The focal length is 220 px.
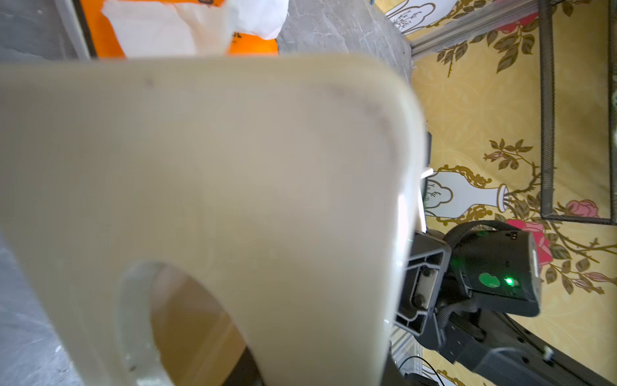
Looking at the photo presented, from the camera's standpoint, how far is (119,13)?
0.127m

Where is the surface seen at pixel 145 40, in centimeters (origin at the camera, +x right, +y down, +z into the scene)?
(-9.5, -8.3, 12.8)

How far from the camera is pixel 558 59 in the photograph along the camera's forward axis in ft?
1.529

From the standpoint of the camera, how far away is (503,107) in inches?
21.25

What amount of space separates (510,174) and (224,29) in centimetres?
68.2

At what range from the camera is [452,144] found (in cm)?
62.0

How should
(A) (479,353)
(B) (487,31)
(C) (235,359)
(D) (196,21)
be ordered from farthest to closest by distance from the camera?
1. (B) (487,31)
2. (A) (479,353)
3. (D) (196,21)
4. (C) (235,359)

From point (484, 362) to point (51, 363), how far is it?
364mm

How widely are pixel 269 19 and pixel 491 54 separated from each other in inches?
26.40

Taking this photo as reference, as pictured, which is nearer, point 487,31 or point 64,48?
point 64,48

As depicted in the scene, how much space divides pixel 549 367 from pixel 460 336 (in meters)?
0.075

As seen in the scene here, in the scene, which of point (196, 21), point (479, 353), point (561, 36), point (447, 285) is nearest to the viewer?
point (196, 21)

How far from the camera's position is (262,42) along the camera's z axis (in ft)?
0.582

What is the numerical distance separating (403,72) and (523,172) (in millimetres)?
376

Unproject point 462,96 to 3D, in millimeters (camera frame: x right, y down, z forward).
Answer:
(431, -253, 602)

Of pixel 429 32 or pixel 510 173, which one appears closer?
pixel 510 173

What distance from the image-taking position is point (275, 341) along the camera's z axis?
6.5cm

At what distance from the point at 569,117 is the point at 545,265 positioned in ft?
1.011

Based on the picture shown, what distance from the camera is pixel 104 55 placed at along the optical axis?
13.4 cm

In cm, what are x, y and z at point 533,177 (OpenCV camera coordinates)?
(52.6, -3.5, 50.3)

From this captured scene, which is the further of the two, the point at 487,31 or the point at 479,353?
the point at 487,31

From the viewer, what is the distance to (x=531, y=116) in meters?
0.504

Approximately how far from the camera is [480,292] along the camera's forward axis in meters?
0.171
